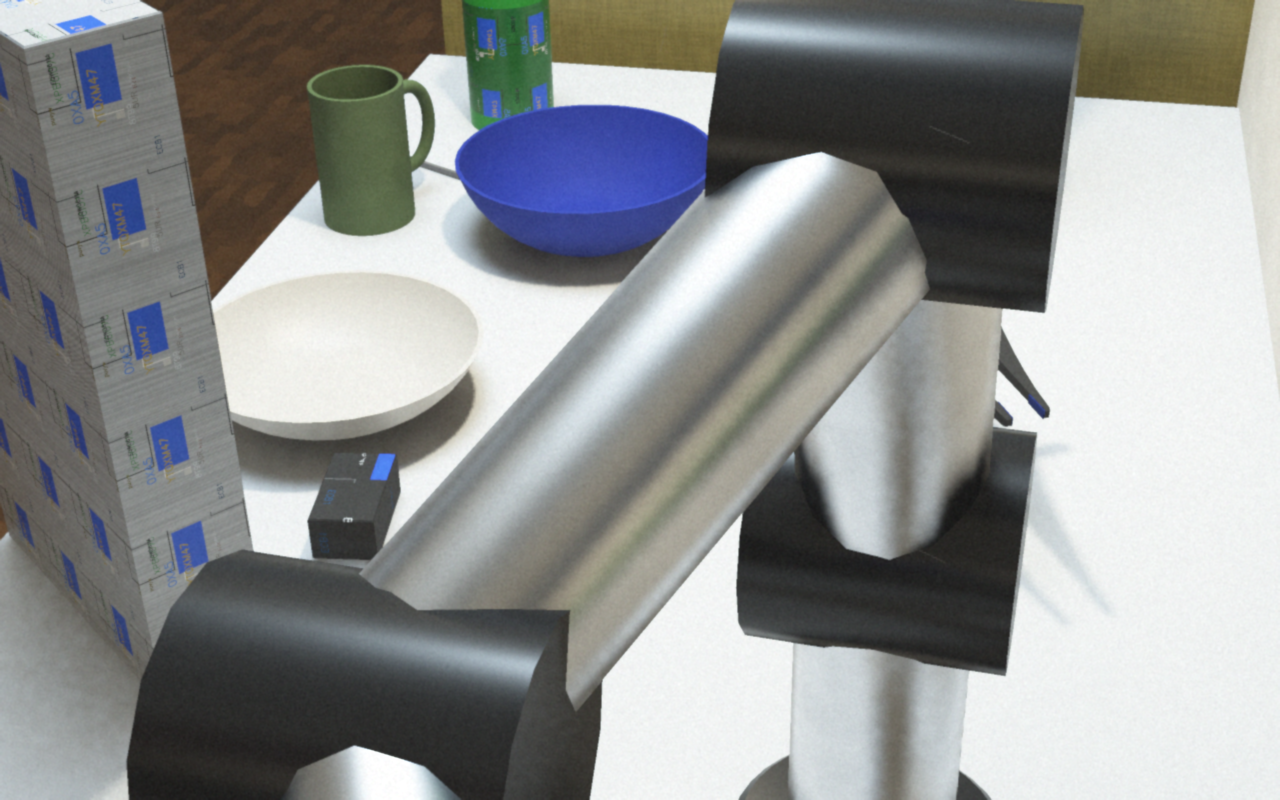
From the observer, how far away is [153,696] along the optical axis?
16.78 inches

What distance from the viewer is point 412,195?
4.187ft

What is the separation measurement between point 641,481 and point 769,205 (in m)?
0.083

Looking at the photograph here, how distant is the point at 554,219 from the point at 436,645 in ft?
2.486

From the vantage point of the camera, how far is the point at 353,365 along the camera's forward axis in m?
1.101

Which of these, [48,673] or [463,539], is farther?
[48,673]

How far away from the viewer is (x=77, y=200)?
706 millimetres

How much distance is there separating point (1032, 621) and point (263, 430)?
43.4cm

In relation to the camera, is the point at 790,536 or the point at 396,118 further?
the point at 396,118

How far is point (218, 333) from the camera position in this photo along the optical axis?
1.086m

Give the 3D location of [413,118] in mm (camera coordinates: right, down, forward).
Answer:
(-183, -228, 1438)

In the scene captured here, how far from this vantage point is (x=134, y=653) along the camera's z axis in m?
0.850

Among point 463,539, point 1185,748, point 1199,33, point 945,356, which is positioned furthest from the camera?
point 1199,33

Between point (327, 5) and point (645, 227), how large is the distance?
2884 millimetres

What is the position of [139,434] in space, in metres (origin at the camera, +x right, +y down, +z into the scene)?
(-0.217, 0.015, 0.770)

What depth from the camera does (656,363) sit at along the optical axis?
45.6cm

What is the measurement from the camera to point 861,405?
548 mm
